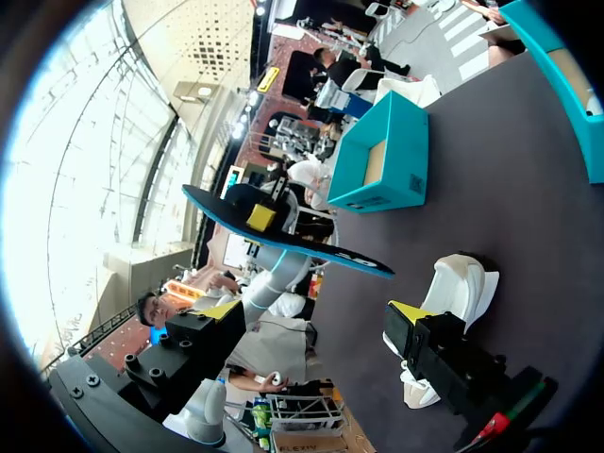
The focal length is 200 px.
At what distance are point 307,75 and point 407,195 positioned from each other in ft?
21.642

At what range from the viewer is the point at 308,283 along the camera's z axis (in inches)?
95.17

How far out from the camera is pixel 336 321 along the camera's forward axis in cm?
71.3

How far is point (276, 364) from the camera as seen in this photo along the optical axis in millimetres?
846

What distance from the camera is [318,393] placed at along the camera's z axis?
179.8cm

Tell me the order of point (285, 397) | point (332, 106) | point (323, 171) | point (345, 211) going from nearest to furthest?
point (345, 211) → point (285, 397) → point (323, 171) → point (332, 106)

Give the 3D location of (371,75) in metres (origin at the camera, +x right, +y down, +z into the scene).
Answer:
(0.594, -1.682, 1.572)

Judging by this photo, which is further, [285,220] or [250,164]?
[250,164]

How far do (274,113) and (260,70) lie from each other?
177.3 cm

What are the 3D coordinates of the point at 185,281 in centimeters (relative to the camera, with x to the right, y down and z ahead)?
(-372.0, 141.2, 466.6)

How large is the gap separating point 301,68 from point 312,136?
2.769 meters

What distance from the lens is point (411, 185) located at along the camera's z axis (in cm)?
41.7

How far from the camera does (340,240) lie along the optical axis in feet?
2.950

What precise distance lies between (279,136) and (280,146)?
34.6cm

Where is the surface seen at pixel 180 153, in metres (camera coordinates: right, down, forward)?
(-4.511, -2.635, 5.132)

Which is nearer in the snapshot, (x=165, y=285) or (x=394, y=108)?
(x=394, y=108)

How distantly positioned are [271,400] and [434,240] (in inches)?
87.17

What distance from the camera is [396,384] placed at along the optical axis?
0.329 meters

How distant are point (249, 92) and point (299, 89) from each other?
1.780m

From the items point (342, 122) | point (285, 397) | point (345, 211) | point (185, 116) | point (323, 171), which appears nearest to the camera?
point (345, 211)

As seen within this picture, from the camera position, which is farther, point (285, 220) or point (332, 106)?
point (332, 106)

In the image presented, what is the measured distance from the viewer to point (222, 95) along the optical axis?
4.922 m

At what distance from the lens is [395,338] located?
0.306ft
